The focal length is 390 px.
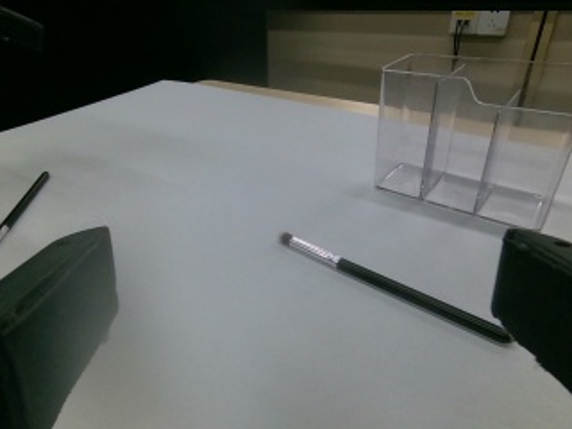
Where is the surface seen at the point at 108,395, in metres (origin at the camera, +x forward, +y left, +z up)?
(0.187, 0.088, -0.090)

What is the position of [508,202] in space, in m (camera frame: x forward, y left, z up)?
(0.277, -0.155, 0.008)

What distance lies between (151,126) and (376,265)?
14.94 inches

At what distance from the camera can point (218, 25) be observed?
123.8cm

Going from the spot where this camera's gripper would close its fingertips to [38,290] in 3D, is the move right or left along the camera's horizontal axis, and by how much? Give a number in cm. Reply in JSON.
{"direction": "left", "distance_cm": 4.3}

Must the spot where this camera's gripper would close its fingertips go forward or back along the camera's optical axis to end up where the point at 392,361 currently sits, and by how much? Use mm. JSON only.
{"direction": "forward", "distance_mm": 85}

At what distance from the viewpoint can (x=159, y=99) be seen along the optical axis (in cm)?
61.5

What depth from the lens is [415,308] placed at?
0.740 ft

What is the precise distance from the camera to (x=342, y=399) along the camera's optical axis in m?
0.182

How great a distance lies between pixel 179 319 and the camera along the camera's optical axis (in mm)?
227

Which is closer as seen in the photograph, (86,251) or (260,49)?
(86,251)

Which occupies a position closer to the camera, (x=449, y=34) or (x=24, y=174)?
(x=24, y=174)

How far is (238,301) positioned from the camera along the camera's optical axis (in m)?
0.237

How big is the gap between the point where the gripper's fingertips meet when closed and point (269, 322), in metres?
0.123

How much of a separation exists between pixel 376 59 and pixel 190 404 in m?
1.595

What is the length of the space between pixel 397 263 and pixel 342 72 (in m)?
1.556

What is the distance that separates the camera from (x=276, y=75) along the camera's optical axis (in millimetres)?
1863

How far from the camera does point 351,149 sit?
1.356 feet

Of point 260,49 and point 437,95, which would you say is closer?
point 437,95

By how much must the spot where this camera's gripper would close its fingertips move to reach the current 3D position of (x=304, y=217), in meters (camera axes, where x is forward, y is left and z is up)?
(0.198, -0.011, 0.004)

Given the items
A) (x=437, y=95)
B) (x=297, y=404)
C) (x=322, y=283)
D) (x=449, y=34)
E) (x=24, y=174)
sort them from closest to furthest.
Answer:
(x=297, y=404) < (x=322, y=283) < (x=437, y=95) < (x=24, y=174) < (x=449, y=34)

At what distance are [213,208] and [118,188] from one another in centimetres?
10.9

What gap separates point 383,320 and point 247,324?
0.250 feet

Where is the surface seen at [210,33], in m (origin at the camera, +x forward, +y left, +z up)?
(1.215, 0.242, 0.575)

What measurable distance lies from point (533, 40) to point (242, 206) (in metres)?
1.354

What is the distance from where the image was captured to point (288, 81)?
184.1cm

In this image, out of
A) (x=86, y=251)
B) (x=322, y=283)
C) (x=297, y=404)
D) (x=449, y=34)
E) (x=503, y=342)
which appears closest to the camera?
(x=86, y=251)
